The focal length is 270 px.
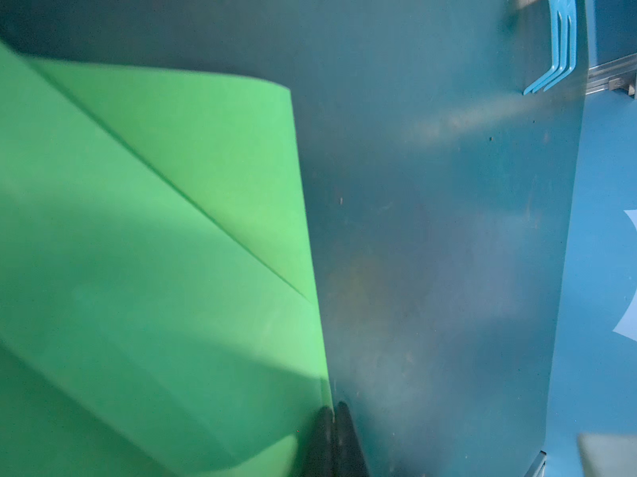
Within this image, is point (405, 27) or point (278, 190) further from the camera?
point (405, 27)

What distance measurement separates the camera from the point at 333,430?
75mm

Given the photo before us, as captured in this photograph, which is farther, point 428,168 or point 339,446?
point 428,168

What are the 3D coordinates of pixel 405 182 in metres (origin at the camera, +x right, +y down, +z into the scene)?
(0.040, -0.023, 0.120)

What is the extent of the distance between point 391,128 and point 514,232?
19.9 cm

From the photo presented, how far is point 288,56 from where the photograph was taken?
8.0 centimetres

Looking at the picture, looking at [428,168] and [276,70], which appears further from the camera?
[428,168]

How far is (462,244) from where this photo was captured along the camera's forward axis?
0.162 metres

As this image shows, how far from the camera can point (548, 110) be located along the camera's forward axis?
299 millimetres

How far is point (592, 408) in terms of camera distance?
0.420m

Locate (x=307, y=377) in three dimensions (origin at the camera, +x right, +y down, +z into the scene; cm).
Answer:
(-0.4, 4.4, 8.7)

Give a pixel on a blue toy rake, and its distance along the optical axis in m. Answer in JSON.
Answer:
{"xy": [555, 53], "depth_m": 0.203}

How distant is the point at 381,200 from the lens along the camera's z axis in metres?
0.110

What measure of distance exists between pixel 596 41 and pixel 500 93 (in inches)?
20.59

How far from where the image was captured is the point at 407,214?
0.402 feet

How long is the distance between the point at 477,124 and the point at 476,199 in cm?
4.4

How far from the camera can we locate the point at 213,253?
6.8cm

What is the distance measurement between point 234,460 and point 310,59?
0.366ft
